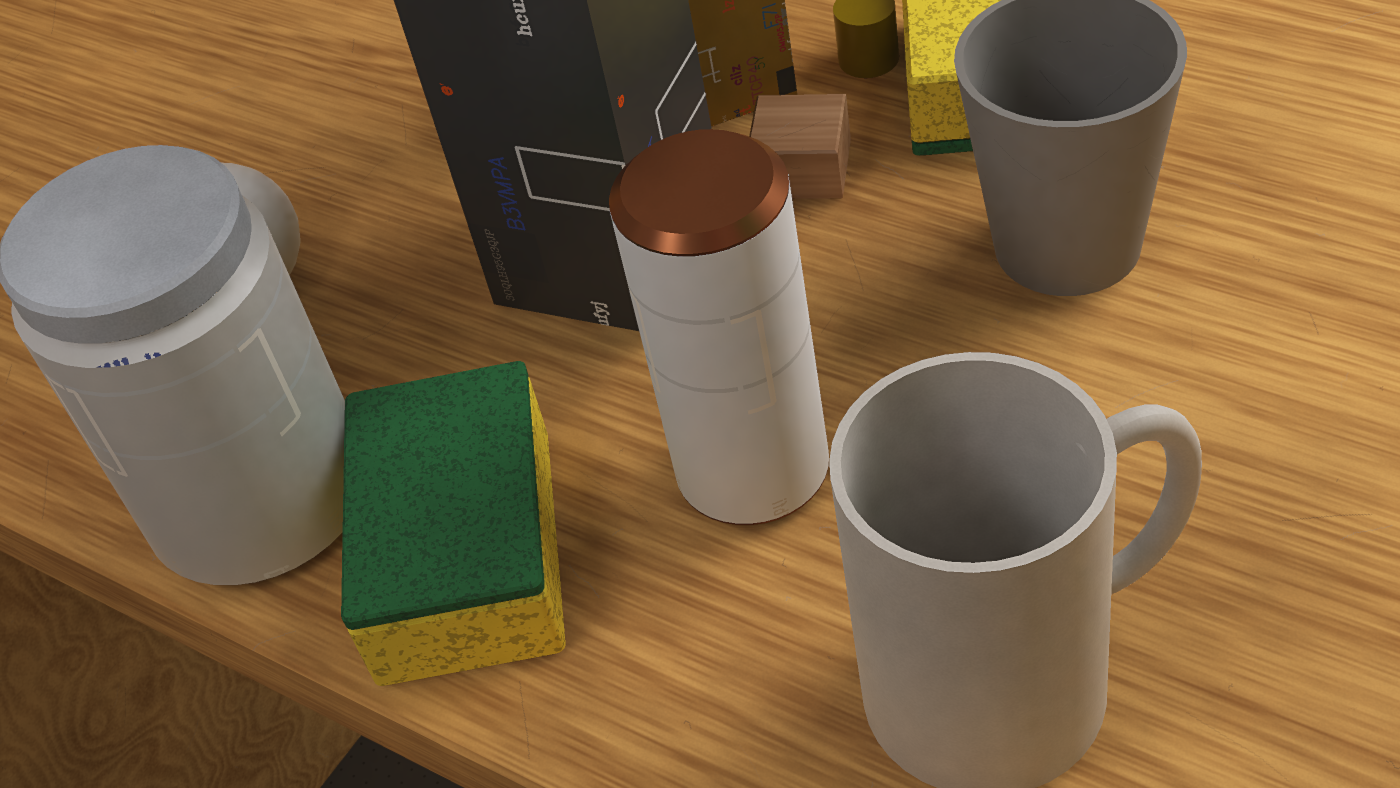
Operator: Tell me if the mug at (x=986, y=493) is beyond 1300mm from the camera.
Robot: No.
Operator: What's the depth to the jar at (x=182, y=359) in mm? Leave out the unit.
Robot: 533
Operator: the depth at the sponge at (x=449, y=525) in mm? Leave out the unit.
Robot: 570
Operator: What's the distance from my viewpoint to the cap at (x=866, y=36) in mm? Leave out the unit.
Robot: 733
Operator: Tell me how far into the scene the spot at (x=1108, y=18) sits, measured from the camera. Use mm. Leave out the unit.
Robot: 626
